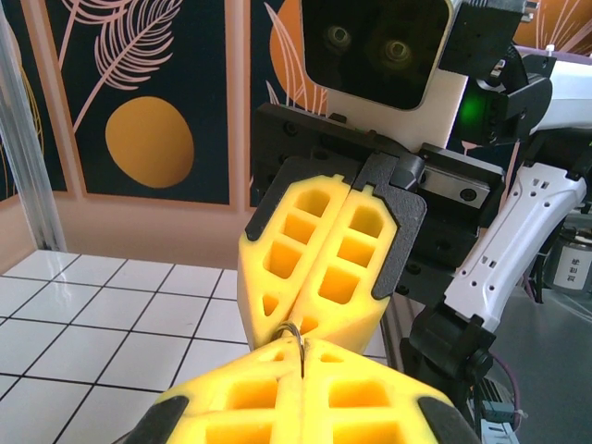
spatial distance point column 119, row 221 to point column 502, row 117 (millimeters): 763
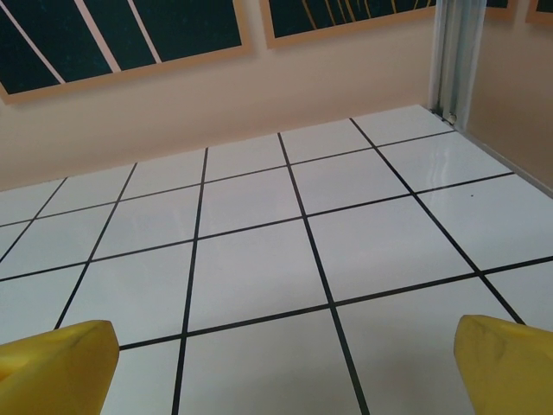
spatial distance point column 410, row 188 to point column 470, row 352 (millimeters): 248
